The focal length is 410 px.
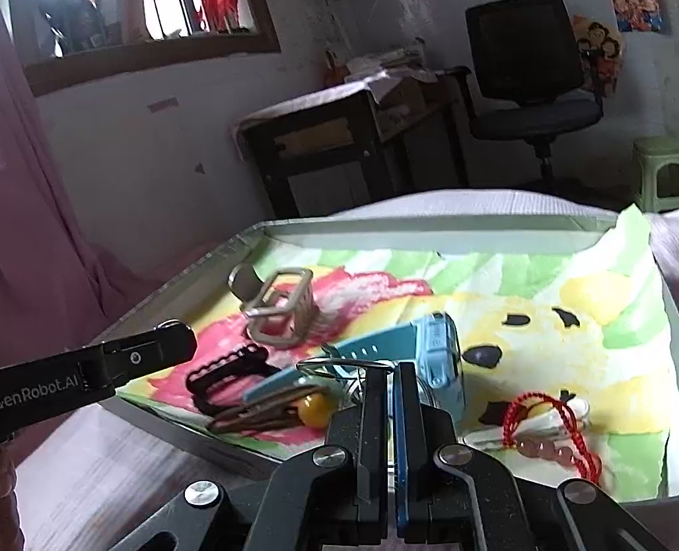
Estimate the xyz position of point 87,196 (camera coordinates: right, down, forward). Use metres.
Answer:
(-0.499, -0.150, 0.676)

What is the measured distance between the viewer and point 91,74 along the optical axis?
664mm

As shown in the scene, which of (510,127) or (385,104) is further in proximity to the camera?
(510,127)

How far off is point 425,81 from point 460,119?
0.663m

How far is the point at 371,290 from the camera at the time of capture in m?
0.306

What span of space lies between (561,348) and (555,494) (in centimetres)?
15.7

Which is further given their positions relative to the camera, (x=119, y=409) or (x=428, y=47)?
(x=428, y=47)

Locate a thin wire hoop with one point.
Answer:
[341,367]

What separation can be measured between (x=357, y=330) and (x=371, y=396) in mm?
157

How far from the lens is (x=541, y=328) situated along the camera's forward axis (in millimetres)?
217

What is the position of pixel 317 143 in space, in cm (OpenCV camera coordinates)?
(-6.0, -33.6, 99.8)

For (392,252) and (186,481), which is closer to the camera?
(186,481)

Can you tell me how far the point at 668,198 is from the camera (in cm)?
119.7

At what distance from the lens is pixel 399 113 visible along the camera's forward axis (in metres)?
1.189

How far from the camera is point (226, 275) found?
0.380 m

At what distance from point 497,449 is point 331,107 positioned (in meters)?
0.902

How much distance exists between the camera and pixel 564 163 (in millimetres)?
1728

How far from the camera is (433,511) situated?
66 mm
